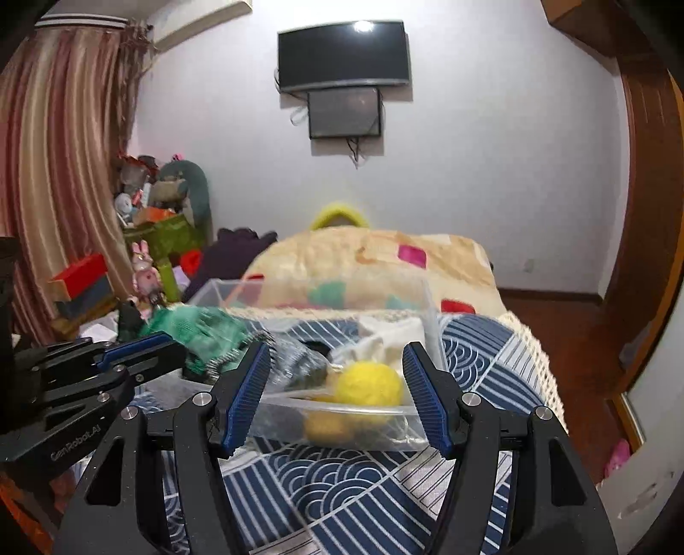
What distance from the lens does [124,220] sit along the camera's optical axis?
1.351 metres

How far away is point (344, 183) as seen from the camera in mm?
1467

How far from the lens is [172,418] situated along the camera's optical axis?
0.224 feet

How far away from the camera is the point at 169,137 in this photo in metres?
1.472

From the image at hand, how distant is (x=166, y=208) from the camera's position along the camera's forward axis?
1.515 m

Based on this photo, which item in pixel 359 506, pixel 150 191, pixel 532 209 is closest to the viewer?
pixel 359 506

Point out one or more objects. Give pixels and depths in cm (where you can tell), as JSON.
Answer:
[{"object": "dark television", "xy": [342, 54]}, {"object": "yellow fuzzy hoop", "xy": [340, 214]}, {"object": "yellow pompom", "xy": [370, 384], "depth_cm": 16.6}, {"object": "white cloth", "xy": [393, 337], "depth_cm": 20.7}, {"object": "blue-and-white patterned cover", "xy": [364, 491], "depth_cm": 15.0}]

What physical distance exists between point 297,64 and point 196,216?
1.141 m

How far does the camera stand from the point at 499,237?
1.408 metres

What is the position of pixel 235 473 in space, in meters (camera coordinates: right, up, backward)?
(-0.083, -0.158, -0.167)

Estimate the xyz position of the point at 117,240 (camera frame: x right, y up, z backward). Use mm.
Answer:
(-1457, 293, -1316)

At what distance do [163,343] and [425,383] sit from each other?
0.152 metres

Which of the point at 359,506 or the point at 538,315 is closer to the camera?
the point at 359,506

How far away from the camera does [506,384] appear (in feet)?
0.638

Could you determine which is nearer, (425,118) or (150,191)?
(425,118)

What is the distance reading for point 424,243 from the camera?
2.583ft

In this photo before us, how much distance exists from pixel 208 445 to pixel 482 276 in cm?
78.6

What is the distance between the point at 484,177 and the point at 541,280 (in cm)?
86.0
